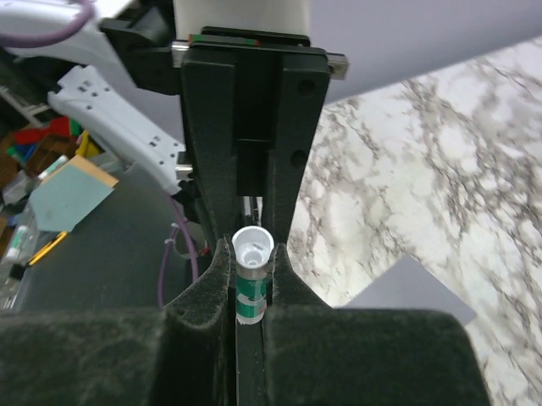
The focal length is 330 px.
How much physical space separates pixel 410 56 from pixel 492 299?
1.681 ft

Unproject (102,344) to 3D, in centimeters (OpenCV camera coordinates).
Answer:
(-1.7, 1.4, 3.2)

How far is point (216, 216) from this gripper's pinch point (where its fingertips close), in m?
0.027

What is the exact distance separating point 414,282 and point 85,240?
2.086ft

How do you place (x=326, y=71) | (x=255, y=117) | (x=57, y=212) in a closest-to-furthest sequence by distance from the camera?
1. (x=326, y=71)
2. (x=255, y=117)
3. (x=57, y=212)

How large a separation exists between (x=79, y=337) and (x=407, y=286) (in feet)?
1.525

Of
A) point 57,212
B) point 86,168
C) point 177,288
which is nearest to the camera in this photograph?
point 177,288

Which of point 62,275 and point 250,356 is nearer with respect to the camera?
point 250,356

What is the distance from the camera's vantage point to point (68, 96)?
0.399 m

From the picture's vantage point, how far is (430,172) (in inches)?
21.03

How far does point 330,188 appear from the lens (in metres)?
0.578

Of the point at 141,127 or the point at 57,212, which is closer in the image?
the point at 141,127

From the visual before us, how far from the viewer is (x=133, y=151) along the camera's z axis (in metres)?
0.444

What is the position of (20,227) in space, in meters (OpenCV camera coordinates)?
(-0.598, 0.051, 0.776)

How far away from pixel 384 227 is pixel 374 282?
0.089 meters

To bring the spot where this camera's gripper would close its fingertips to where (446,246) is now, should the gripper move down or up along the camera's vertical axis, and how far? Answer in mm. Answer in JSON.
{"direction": "down", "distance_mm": 38}

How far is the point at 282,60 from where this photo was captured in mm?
139

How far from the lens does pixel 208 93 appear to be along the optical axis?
0.454 ft

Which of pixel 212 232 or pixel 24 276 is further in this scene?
pixel 24 276

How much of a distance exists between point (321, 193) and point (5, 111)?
9.178 ft

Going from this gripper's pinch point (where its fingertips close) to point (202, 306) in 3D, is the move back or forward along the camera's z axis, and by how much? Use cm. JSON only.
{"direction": "back", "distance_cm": 7.0}

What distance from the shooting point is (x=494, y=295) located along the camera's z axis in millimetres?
405

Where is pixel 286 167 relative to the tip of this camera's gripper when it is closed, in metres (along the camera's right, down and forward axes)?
(0.012, -0.037, 0.008)

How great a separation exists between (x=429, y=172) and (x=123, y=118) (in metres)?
0.465

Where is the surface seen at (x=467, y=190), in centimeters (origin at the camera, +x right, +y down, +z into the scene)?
(29.1, -2.2, 49.6)

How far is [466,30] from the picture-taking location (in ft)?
2.156

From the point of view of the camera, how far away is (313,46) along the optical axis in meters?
0.649
